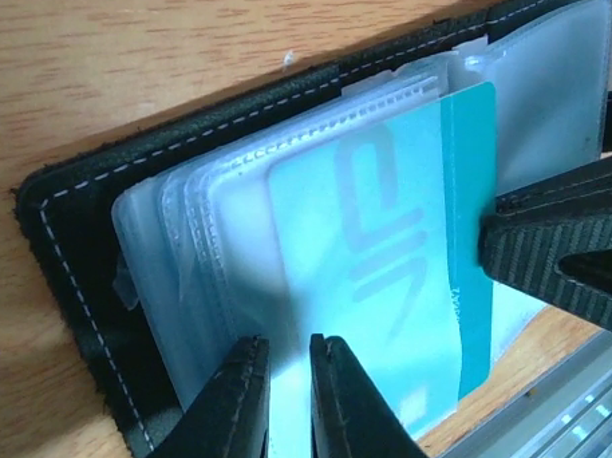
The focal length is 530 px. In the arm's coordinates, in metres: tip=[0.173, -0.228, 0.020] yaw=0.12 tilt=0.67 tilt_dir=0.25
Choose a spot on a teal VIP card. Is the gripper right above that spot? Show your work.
Teal VIP card: pixel (378, 209)
Spot straight below the gripper: (280, 356)
Offset right in the image ≈ 0.022 m
Offset up in the image ≈ 0.025 m
Image right, in the arm's axes = (cos(yaw), sin(yaw)) = (cos(0.12), sin(0.12)) = (0.993, 0.120)
Image up, in the arm's axes = (-sin(yaw), cos(yaw)) = (-0.120, 0.993)
Move = offset right × image right + offset up × image up = 0.022 × (0.993, 0.120) + 0.025 × (-0.120, 0.993) = (0.019, 0.027) m
Target = tip + move = (0.173, -0.228) + (0.019, 0.027) = (0.192, -0.201) m
Length of the move = √(0.019² + 0.027²) = 0.033 m
Lined up (within 0.02 m)? 0.033 ≥ 0.02, so no
